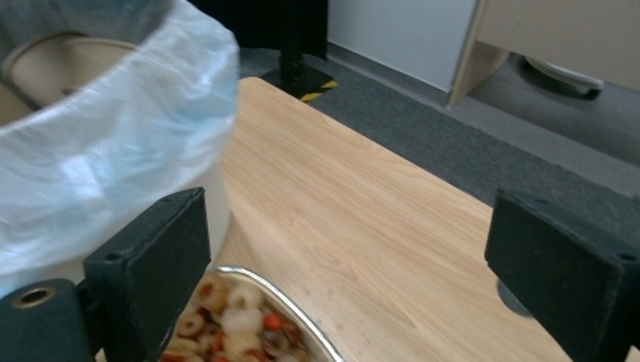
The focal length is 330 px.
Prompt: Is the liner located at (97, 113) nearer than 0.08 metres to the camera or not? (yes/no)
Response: no

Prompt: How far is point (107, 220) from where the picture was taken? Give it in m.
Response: 0.166 metres

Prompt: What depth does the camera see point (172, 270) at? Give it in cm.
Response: 7.4 centimetres

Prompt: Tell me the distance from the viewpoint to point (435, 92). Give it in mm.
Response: 1559 millimetres

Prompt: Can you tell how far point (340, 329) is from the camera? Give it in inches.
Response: 12.3 inches

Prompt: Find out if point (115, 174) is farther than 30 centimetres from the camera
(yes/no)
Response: no

